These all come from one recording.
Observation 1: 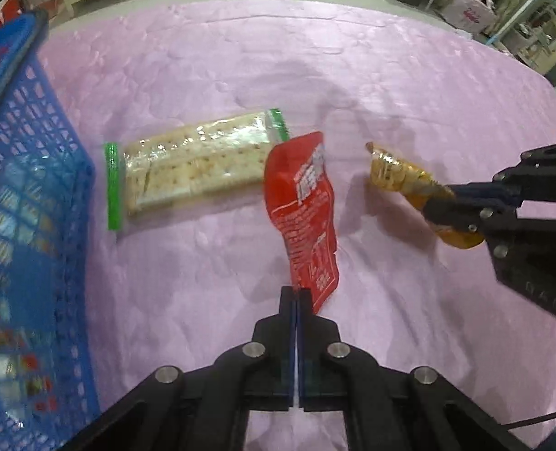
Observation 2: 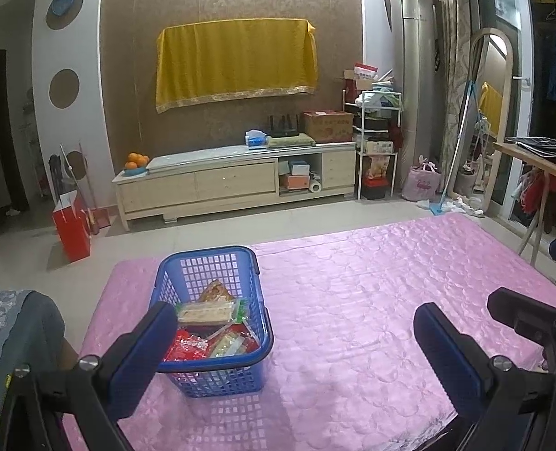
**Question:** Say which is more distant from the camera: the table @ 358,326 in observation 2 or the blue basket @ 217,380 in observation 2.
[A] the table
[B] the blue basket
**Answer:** A

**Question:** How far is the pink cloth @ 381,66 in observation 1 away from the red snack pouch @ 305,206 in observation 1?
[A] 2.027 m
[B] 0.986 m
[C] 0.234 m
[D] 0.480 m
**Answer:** C

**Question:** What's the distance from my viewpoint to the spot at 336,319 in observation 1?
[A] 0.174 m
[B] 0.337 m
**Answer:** A

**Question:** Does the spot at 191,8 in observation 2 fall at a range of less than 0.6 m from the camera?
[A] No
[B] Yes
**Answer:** A

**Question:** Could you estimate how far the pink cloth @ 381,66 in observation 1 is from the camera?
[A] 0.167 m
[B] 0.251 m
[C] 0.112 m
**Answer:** B

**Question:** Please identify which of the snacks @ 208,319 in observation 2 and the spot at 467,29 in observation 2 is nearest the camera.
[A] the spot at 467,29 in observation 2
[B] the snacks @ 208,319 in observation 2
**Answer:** B

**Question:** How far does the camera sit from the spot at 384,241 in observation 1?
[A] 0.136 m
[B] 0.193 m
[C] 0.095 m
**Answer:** B

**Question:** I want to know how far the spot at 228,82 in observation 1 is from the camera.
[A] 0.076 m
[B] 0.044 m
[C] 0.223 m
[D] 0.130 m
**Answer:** C

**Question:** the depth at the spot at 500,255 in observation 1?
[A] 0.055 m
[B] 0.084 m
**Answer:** B

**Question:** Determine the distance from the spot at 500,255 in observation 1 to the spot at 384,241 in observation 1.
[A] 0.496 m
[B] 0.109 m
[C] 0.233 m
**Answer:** B

